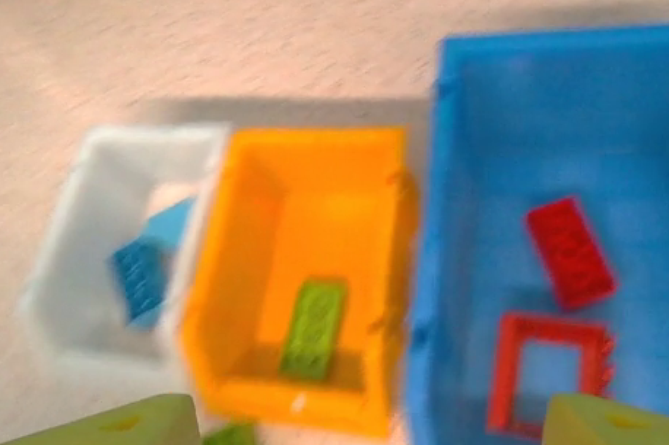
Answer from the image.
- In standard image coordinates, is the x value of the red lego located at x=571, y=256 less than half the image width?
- no
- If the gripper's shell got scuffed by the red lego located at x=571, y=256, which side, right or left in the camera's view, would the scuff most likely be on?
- right
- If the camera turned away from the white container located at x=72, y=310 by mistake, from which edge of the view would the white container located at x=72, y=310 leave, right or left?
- left
